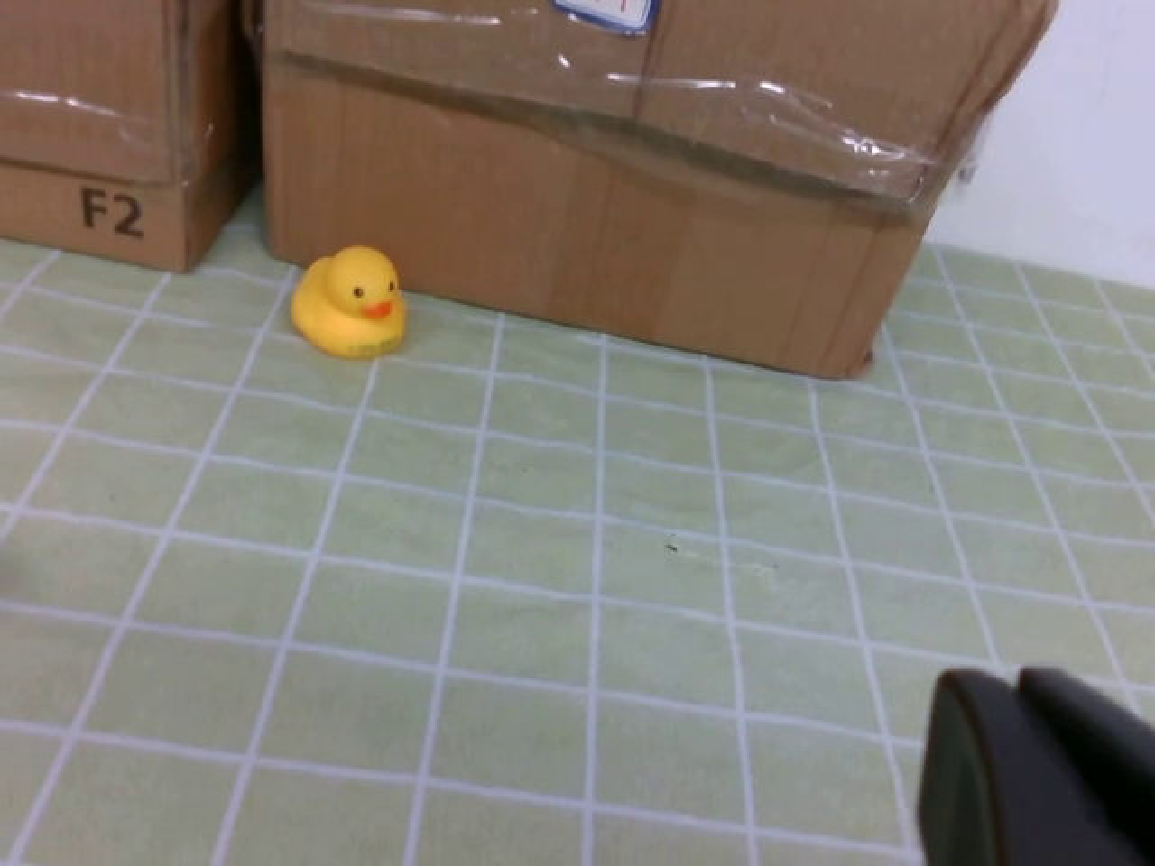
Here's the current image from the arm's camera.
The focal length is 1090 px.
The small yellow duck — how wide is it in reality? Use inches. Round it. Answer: 2
